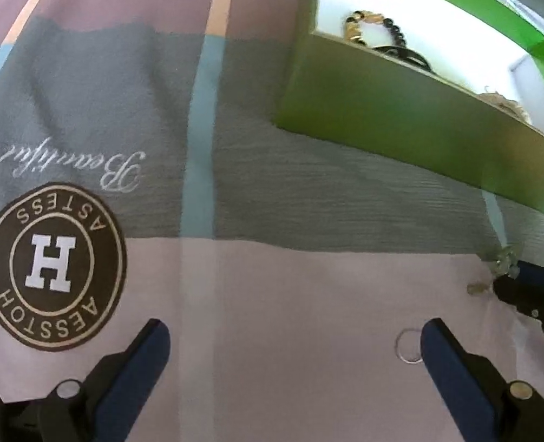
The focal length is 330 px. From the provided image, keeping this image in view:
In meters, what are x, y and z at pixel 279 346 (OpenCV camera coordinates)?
(0.003, 0.057, 0.144)

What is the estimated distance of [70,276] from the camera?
13.4 cm

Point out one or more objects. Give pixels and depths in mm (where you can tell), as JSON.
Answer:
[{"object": "white-lined green box", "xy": [402, 124], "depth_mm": 166}, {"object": "brown round logo", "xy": [53, 267], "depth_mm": 133}, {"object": "small silver ring", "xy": [408, 346]}, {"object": "black-and-gold bead bracelet", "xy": [369, 30]}]

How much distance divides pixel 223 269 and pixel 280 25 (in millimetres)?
191

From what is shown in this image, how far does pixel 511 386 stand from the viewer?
0.062 metres

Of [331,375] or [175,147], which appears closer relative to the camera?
[331,375]

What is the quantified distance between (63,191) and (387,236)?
17.4 centimetres

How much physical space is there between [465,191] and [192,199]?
178 millimetres

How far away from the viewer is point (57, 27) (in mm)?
181

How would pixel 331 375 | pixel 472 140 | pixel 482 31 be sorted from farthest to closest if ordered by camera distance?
pixel 482 31 → pixel 472 140 → pixel 331 375

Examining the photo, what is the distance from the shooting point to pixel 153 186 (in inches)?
6.27

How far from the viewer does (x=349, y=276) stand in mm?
163

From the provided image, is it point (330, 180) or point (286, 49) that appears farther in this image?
point (286, 49)

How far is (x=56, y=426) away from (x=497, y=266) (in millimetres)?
238

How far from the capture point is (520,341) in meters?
0.169

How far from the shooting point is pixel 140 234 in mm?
149

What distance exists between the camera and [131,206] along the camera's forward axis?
15.3 centimetres

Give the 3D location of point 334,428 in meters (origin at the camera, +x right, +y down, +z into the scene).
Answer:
(0.028, 0.098, 0.133)
